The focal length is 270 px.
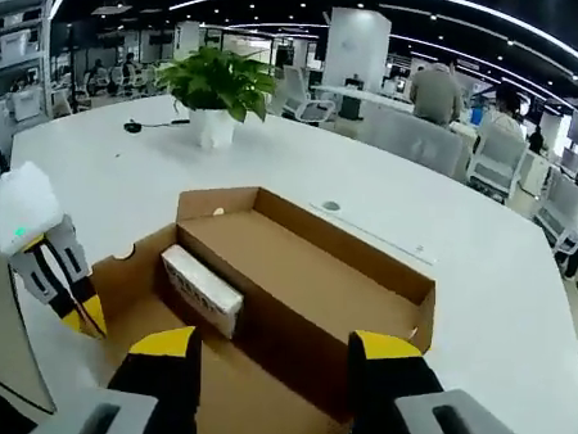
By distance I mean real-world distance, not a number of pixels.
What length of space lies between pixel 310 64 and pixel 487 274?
6.229 meters

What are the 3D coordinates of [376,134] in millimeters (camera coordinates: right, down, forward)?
(447, -411, 1269)

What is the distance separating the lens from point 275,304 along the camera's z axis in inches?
9.87

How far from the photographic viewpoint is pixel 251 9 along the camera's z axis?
5.262 meters

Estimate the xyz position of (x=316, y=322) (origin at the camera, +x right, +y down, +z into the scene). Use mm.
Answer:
(26, 95, 230)

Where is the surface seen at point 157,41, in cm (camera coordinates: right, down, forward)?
(-308.9, -427.6, 497.7)

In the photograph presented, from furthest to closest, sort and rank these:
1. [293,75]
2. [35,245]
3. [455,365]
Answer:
[293,75], [455,365], [35,245]

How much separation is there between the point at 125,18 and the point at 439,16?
6710 millimetres

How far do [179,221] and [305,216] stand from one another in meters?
0.176

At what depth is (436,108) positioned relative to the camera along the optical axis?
2167 mm

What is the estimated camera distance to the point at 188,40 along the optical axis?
5.362 m

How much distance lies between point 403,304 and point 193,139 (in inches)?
32.43

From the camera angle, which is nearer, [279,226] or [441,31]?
[279,226]

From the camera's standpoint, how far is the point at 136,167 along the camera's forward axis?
0.636m

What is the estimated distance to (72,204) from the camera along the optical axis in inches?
17.90

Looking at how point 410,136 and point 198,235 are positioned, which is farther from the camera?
point 410,136

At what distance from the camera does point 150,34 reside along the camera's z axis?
15.651 feet

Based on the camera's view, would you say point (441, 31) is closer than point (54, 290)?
No

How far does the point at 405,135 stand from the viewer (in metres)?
1.189

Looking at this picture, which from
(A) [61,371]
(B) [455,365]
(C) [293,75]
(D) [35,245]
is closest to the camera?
(D) [35,245]

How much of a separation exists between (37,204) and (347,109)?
201.88 inches

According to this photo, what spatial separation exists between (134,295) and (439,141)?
1.279m

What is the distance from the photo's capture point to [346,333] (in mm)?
228
